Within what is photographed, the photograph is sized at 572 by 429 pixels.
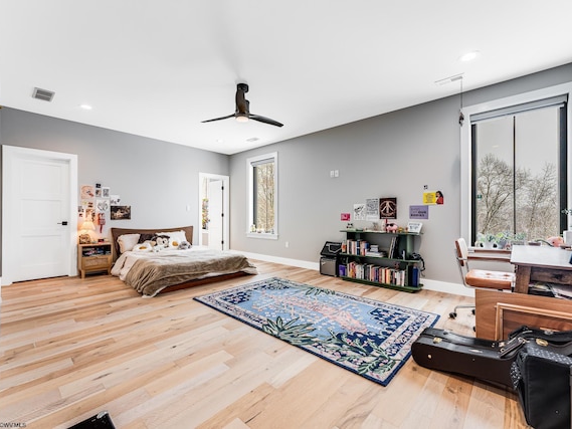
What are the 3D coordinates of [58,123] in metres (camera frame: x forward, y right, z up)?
(4.56, -3.81, 1.54)

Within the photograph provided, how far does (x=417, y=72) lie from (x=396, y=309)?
2.74 meters

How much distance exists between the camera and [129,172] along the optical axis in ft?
17.6

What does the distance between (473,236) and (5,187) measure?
6.84m

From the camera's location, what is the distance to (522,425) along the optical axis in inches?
58.1

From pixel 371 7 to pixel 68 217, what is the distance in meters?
5.35

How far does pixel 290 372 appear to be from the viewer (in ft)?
6.34

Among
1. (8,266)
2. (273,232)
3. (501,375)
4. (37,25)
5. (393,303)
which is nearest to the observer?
(501,375)

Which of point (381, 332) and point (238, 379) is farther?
point (381, 332)

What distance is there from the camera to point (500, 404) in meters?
1.62

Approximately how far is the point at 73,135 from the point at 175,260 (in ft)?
9.65

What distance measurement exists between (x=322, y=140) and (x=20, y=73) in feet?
14.4

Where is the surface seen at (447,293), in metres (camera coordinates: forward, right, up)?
(3.84, 2.24, -1.10)

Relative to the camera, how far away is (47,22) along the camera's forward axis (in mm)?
2328

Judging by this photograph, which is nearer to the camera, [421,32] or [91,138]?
[421,32]

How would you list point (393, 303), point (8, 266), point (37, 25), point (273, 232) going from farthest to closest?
point (273, 232), point (8, 266), point (393, 303), point (37, 25)

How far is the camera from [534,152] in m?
3.41

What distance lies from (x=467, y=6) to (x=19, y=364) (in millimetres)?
4366

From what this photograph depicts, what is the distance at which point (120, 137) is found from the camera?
207 inches

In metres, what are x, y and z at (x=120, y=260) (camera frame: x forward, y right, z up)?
(4.80, -2.92, -0.81)

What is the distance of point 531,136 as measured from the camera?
3.44 meters

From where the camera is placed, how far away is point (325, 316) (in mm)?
2918

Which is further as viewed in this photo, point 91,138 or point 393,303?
point 91,138
